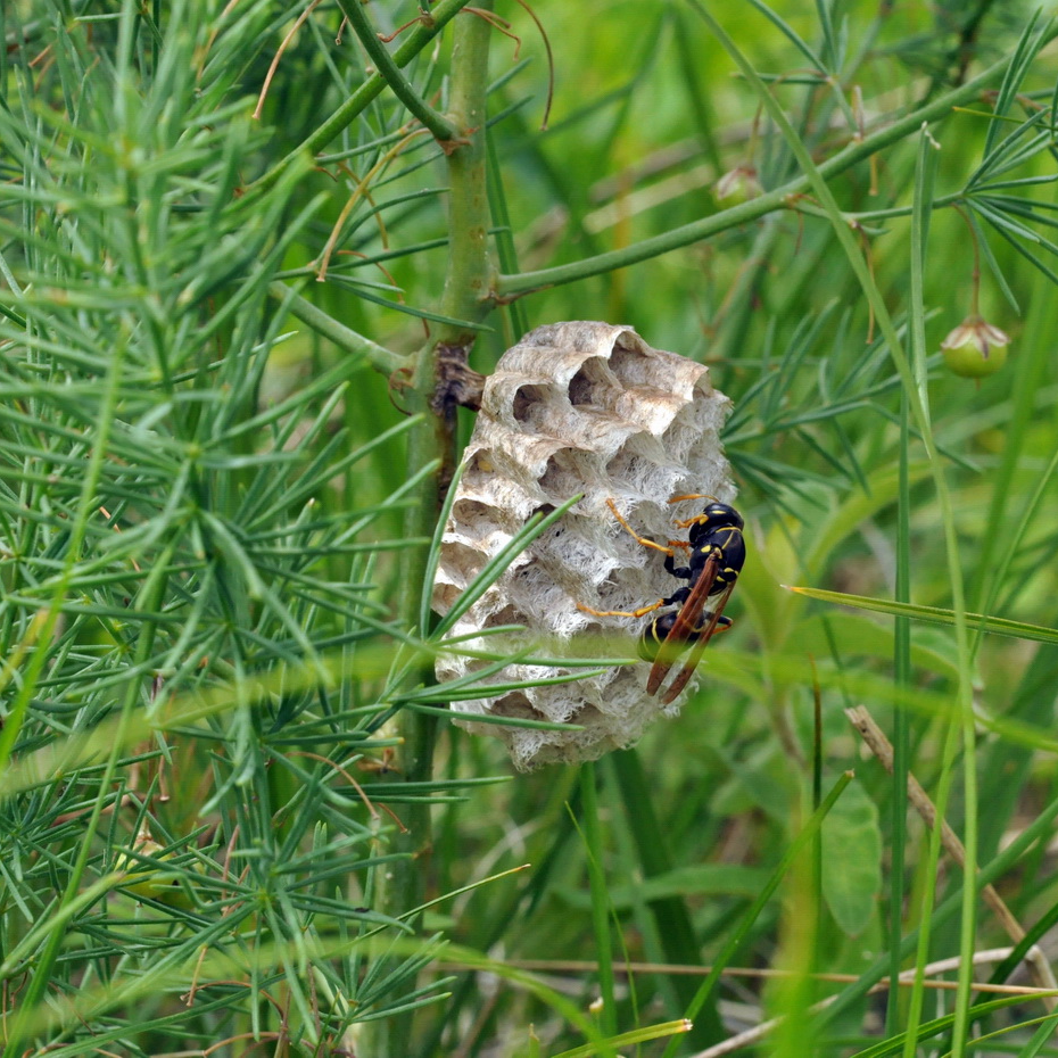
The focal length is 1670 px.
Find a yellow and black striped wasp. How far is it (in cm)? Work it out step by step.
Position in the image: (692, 596)
Endpoints: (654, 693), (717, 501)
Span in pixels = sqrt((717 - 654)**2 + (693 - 501)**2) = 202 px
Physical span ~ 1.6 cm
Distance = focal length * physical span / span in pixels = 1670 * 1.6 / 202 = 13.2 cm
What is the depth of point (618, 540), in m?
0.128
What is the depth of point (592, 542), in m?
0.129
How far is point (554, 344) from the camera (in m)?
0.132
